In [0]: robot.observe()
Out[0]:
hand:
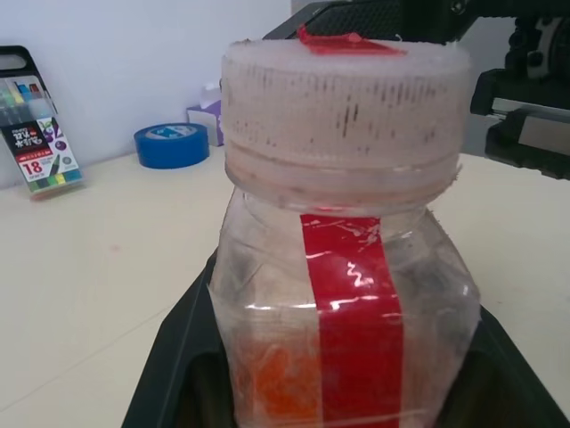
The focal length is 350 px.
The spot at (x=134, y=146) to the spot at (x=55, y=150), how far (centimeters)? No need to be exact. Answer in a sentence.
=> The actual distance between the spot at (x=134, y=146) and the spot at (x=55, y=150) is close to 17 centimeters.
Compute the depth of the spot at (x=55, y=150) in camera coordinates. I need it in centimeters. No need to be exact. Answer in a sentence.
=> From the viewpoint of this photo, the spot at (x=55, y=150) is 48 centimeters away.
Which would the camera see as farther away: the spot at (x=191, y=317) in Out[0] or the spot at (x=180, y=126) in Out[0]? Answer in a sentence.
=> When the spot at (x=191, y=317) in Out[0] and the spot at (x=180, y=126) in Out[0] are compared by camera distance, the farther is the spot at (x=180, y=126) in Out[0].
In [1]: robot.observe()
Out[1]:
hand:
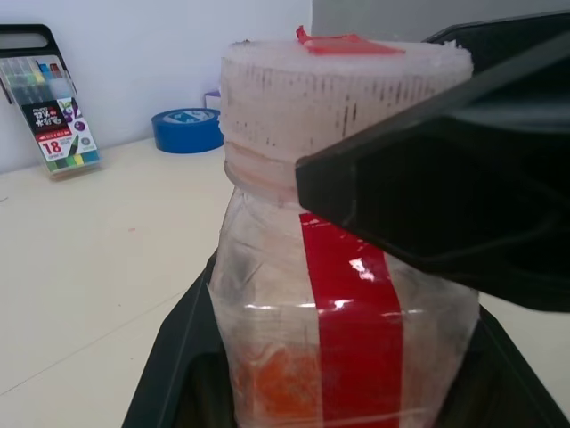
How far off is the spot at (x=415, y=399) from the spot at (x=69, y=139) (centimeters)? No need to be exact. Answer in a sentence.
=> The real-world distance between the spot at (x=69, y=139) and the spot at (x=415, y=399) is approximately 54 centimeters.
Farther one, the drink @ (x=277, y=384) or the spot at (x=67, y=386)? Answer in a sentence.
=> From the camera's viewpoint, the farther of the drink @ (x=277, y=384) and the spot at (x=67, y=386) is the spot at (x=67, y=386).
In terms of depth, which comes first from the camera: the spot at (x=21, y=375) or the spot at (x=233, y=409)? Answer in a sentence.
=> The nearer to the camera, of the spot at (x=21, y=375) and the spot at (x=233, y=409), is the spot at (x=233, y=409).
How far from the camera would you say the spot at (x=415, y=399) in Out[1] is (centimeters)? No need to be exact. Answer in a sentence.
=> The camera is separated from the spot at (x=415, y=399) in Out[1] by 6 centimeters.
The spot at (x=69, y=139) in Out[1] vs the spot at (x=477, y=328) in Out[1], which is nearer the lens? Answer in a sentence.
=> From the camera's viewpoint, the closer of the spot at (x=69, y=139) in Out[1] and the spot at (x=477, y=328) in Out[1] is the spot at (x=477, y=328) in Out[1].
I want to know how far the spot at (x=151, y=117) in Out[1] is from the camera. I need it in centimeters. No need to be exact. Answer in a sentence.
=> The camera is separated from the spot at (x=151, y=117) in Out[1] by 59 centimeters.
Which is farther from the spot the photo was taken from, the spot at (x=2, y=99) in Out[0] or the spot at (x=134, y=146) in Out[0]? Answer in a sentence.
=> Comparing how far the spot at (x=2, y=99) in Out[0] and the spot at (x=134, y=146) in Out[0] are from the camera, the farther is the spot at (x=134, y=146) in Out[0].
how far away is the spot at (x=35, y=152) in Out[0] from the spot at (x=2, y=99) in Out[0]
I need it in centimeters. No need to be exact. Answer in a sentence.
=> The spot at (x=35, y=152) in Out[0] lies at a distance from the spot at (x=2, y=99) in Out[0] of about 8 centimeters.
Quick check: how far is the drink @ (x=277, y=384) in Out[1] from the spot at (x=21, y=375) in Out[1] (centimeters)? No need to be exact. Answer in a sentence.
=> The Euclidean distance from the drink @ (x=277, y=384) in Out[1] to the spot at (x=21, y=375) in Out[1] measures 24 centimeters.
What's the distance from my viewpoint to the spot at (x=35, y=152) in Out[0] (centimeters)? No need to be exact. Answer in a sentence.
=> The spot at (x=35, y=152) in Out[0] has a depth from the camera of 46 centimeters.
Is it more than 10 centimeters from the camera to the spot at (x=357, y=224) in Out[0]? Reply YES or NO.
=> NO
